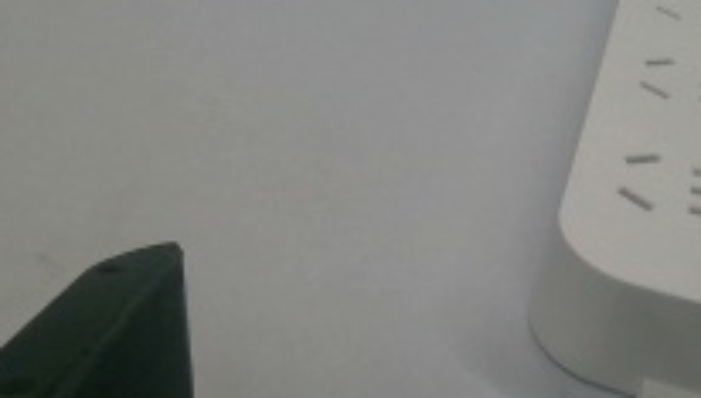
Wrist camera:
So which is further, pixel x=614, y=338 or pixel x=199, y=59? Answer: Pixel x=199, y=59.
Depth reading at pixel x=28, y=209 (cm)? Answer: Roughly 19.0 centimeters.
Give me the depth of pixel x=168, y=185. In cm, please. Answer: Roughly 19.7 centimeters.
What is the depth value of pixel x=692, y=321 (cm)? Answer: Roughly 12.7 centimeters.
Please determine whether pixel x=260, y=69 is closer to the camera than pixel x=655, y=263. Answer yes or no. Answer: No.
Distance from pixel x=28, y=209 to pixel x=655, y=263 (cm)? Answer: Roughly 14.8 centimeters.
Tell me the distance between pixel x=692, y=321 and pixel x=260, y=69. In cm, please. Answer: Roughly 15.6 centimeters.
